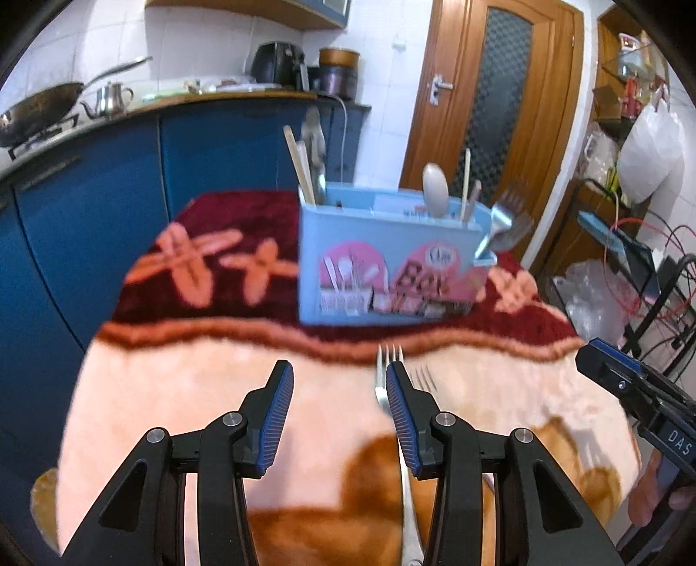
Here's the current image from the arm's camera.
how wide would u say the light blue utensil box is
A) 0.24m
B) 0.13m
B) 0.13m
From the camera's point of view, is the wooden door or the light blue utensil box farther away?
A) the light blue utensil box
B) the wooden door
B) the wooden door
Can you measure the wooden door at (491, 109) to the light blue utensil box at (383, 265)?
A) 1.41m
B) 2.95m
A) 1.41m
